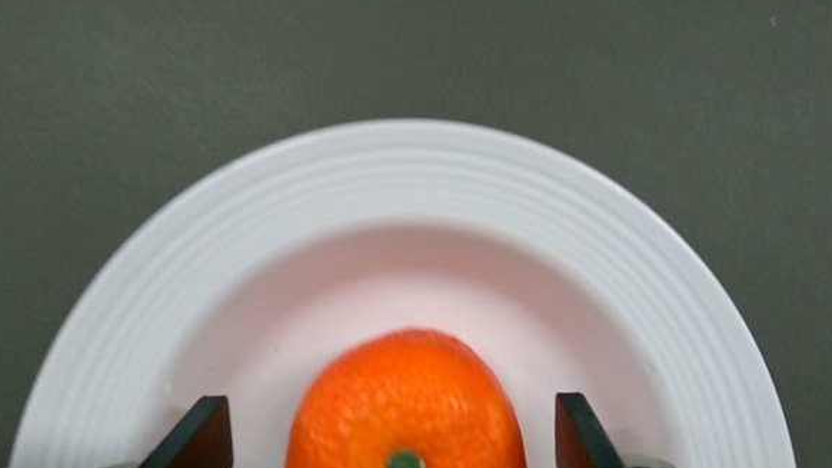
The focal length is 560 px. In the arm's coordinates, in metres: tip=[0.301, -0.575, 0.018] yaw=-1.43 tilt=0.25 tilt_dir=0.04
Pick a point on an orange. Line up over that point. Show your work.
Orange: at (405, 454)
Going straight down, the gripper lands at: (395, 430)
Offset right in the picture ≈ 0.004 m
Offset up in the picture ≈ 0.000 m
Picture right, in the arm's axes = (cos(yaw), sin(yaw)) = (cos(-1.43), sin(-1.43)) = (0.140, -0.990)
Picture up, in the arm's axes = (-sin(yaw), cos(yaw)) = (0.990, 0.140)
Move = offset right × picture right + offset up × picture up = 0.004 × (0.140, -0.990) + 0.000 × (0.990, 0.140) = (0.001, -0.004) m
Target = tip + move = (0.301, -0.575) + (0.001, -0.004) = (0.302, -0.579) m
Distance to move = √(0.001² + (-0.004)²) = 0.004 m
Lined up to begin with (within 0.02 m)? 0.004 < 0.02, so yes
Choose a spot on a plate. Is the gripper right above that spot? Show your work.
Plate: at (345, 235)
Going straight down, the gripper lands at: (395, 430)
Offset right in the picture ≈ -0.015 m
Offset up in the picture ≈ 0.059 m
Picture right, in the arm's axes = (cos(yaw), sin(yaw)) = (cos(-1.43), sin(-1.43)) = (0.140, -0.990)
Picture up, in the arm's axes = (-sin(yaw), cos(yaw)) = (0.990, 0.140)
Move = offset right × picture right + offset up × picture up = -0.015 × (0.140, -0.990) + 0.059 × (0.990, 0.140) = (0.056, 0.023) m
Target = tip + move = (0.301, -0.575) + (0.056, 0.023) = (0.357, -0.552) m
Distance to move = √(0.056² + 0.023²) = 0.061 m
Lined up (within 0.02 m)? 0.061 ≥ 0.02, so no
